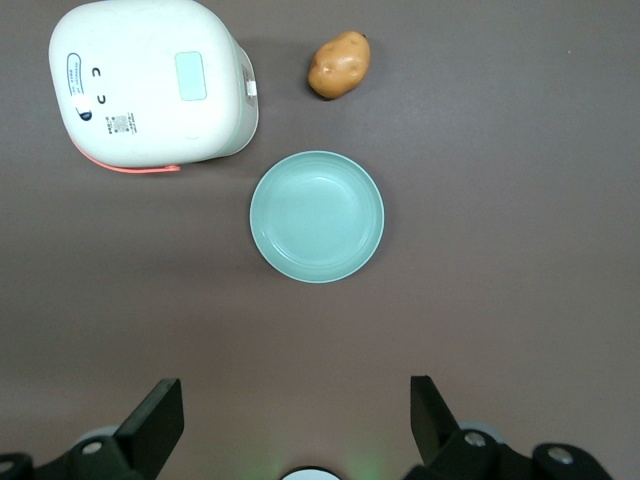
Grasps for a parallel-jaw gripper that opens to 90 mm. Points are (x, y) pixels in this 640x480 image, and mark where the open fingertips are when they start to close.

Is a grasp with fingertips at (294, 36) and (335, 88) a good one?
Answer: No

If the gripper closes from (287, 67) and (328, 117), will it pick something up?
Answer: No

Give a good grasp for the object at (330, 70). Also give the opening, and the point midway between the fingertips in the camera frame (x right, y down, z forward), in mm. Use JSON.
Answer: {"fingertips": [[323, 38], [357, 95]], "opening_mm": 87, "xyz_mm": [21, -234, 518]}

